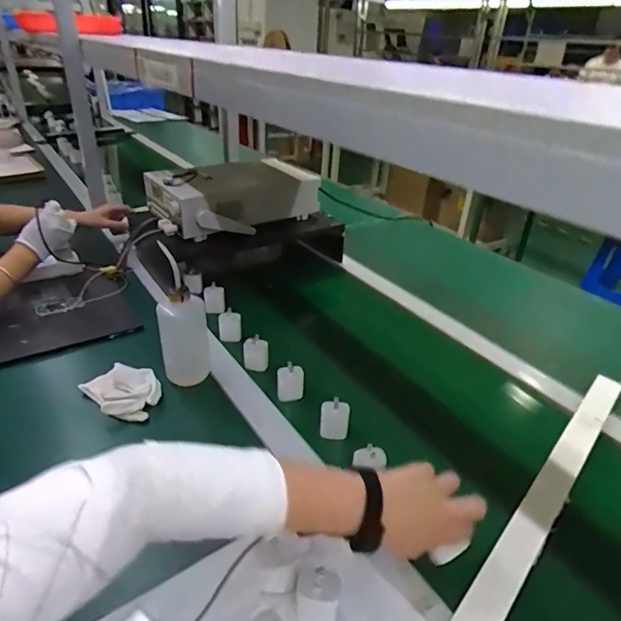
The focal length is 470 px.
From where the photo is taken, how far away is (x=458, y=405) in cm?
123.4

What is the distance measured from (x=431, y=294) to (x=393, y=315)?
154 millimetres

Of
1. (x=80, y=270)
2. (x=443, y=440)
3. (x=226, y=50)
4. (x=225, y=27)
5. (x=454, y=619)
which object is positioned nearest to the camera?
(x=454, y=619)

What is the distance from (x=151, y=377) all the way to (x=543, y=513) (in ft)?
1.842

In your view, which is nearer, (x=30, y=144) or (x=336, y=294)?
(x=336, y=294)

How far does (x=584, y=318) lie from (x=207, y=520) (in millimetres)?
1081

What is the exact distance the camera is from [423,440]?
77.8cm

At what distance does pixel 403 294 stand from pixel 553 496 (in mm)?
691

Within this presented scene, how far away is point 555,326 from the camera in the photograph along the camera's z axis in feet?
3.768

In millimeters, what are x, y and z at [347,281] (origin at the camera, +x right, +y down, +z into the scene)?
(89, -69, 1105)

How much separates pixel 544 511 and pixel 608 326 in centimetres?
73.9

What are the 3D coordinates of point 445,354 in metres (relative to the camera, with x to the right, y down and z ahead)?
(0.349, 0.113, 1.200)

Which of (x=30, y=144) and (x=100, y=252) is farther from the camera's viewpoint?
(x=30, y=144)

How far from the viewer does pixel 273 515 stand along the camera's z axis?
38.7cm

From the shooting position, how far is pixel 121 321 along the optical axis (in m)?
0.857

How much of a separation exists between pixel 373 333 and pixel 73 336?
0.675 meters

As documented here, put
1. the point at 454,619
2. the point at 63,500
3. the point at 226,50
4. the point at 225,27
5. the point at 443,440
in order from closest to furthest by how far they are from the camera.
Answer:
the point at 63,500 < the point at 454,619 < the point at 443,440 < the point at 226,50 < the point at 225,27

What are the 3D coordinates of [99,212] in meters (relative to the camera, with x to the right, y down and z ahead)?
(-0.515, -0.238, 1.136)

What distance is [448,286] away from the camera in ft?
3.994

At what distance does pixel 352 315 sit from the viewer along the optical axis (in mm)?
1137

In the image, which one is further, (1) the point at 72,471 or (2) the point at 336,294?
(2) the point at 336,294

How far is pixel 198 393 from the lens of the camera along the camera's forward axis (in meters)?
0.750

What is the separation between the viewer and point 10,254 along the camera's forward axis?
2.878ft
